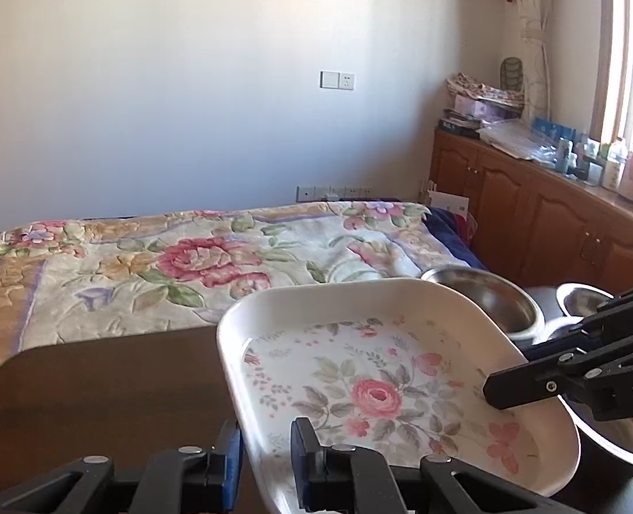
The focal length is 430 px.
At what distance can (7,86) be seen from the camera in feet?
4.950

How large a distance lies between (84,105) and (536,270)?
2109 millimetres

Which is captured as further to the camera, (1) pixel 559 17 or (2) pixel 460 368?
(1) pixel 559 17

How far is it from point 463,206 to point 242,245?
52.84 inches

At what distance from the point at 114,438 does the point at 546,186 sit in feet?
5.799

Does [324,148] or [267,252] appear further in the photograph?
[324,148]

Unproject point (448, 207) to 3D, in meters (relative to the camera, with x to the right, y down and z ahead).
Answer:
(0.685, -0.270, 2.173)

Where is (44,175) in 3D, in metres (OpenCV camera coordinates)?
(-1.276, -0.443, 1.751)

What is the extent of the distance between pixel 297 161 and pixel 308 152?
0.257 feet

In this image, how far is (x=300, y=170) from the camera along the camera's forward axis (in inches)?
85.74

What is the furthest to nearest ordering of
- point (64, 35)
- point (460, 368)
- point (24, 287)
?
point (64, 35) > point (24, 287) > point (460, 368)

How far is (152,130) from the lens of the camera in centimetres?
185.8

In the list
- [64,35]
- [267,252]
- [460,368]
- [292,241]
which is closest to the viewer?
[460,368]

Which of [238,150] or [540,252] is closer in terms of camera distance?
[540,252]

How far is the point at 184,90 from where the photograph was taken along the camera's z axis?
1.832 meters

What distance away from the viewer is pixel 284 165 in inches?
84.32

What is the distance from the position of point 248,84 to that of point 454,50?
1146 millimetres

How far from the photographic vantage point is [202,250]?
114.0 centimetres

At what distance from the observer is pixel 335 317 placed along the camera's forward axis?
22.7cm

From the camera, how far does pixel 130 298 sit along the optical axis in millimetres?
895

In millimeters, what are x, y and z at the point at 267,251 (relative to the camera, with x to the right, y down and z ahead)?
(-133, -15, 1172)

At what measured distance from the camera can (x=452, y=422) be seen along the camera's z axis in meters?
0.181

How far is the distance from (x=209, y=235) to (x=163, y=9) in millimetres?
1215
